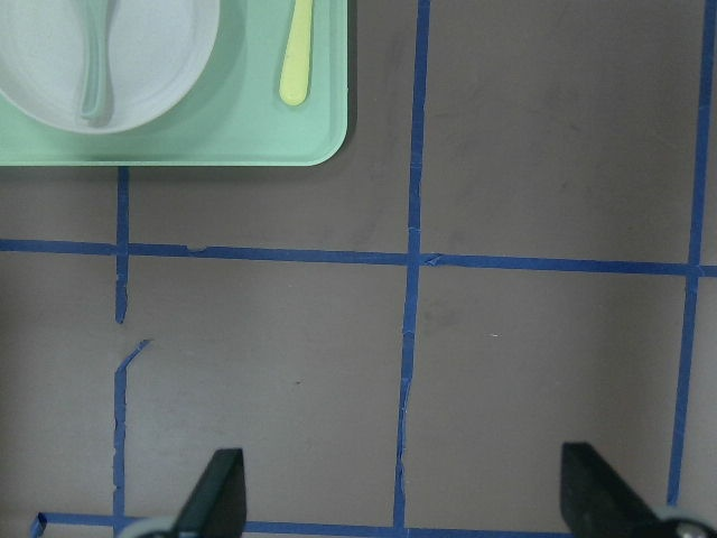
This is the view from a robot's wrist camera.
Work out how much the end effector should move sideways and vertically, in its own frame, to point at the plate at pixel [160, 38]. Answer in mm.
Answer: left 177 / up 218
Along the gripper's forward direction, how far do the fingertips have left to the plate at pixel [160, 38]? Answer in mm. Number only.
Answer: 282
